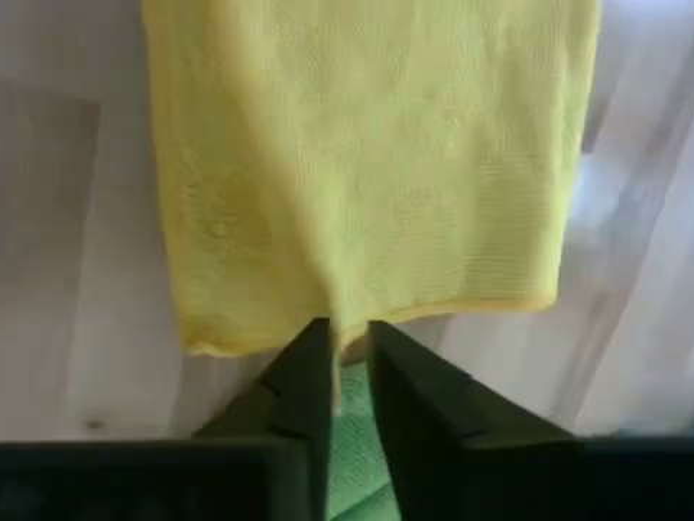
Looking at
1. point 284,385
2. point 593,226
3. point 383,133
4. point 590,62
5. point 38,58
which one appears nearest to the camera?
point 284,385

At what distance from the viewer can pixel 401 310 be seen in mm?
147

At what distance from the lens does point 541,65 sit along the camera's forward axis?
15.2 cm

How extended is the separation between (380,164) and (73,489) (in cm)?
11.9

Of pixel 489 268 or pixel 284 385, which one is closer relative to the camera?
pixel 284 385

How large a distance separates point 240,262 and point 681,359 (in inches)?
10.33

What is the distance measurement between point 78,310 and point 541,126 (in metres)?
0.150

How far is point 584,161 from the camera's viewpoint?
19.0cm

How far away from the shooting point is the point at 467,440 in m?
0.062

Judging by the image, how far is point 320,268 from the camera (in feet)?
0.417

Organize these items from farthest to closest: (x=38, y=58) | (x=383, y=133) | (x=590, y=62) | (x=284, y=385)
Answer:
1. (x=590, y=62)
2. (x=383, y=133)
3. (x=38, y=58)
4. (x=284, y=385)

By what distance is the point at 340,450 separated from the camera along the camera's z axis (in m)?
0.153

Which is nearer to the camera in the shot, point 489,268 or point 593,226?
point 489,268

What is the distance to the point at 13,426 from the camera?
0.126 metres

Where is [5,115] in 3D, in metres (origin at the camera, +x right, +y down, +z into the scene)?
(-0.080, -0.034, 0.104)

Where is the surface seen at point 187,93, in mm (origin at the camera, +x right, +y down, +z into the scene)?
(-39, -41, 112)

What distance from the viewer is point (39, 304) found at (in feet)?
0.392

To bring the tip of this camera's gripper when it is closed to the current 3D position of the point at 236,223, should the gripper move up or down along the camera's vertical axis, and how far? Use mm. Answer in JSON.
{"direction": "up", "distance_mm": 28}

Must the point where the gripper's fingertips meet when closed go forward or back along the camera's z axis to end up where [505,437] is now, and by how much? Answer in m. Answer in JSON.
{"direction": "back", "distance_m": 0.050}

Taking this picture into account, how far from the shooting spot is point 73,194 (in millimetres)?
115

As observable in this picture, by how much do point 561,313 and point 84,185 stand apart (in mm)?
193

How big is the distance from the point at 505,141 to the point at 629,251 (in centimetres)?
10.9

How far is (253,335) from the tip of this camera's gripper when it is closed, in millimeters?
33

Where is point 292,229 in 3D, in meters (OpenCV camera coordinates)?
(-0.015, -0.008, 0.124)

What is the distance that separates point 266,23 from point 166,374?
104mm

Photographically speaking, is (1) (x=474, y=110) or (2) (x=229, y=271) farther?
(1) (x=474, y=110)

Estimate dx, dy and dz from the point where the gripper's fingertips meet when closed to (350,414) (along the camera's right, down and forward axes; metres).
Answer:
(-0.002, 0.031, 0.043)
